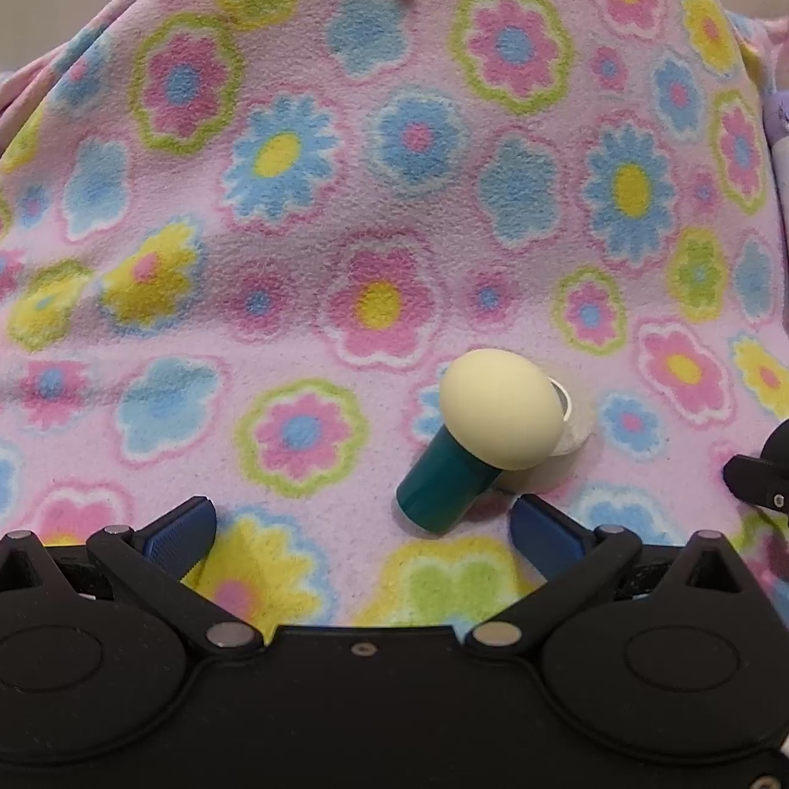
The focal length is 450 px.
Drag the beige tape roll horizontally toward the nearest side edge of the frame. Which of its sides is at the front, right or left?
right
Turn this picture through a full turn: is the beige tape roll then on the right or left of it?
right
